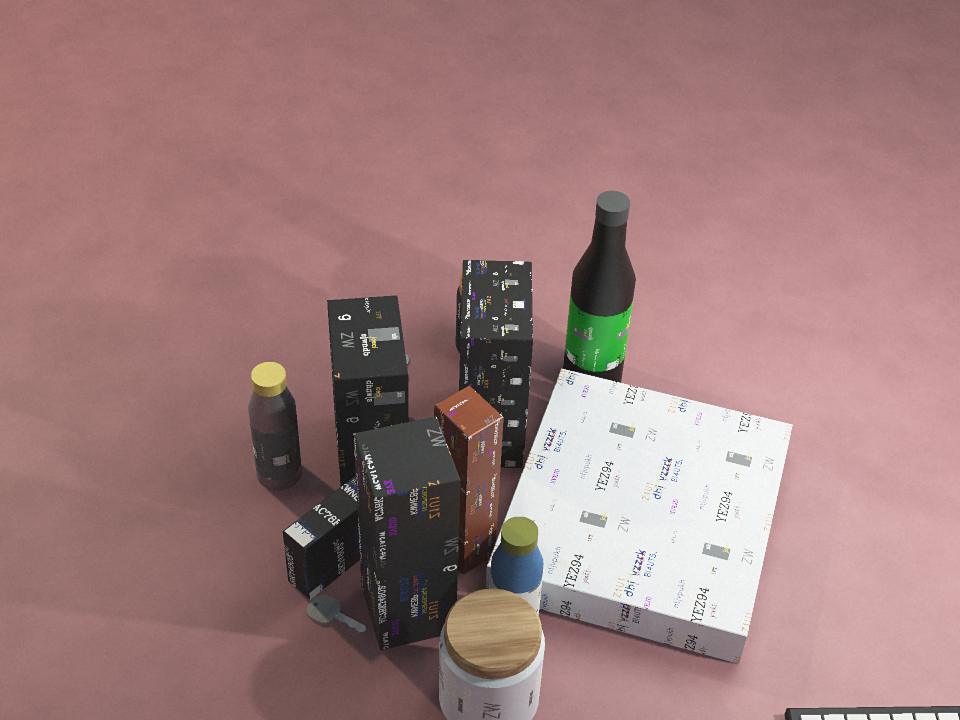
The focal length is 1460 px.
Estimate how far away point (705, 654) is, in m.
1.255
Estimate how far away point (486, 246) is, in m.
1.611
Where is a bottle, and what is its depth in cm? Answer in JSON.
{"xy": [602, 295], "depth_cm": 135.7}
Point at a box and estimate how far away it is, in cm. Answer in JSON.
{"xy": [366, 371], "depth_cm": 125.8}
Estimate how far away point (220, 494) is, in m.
1.361
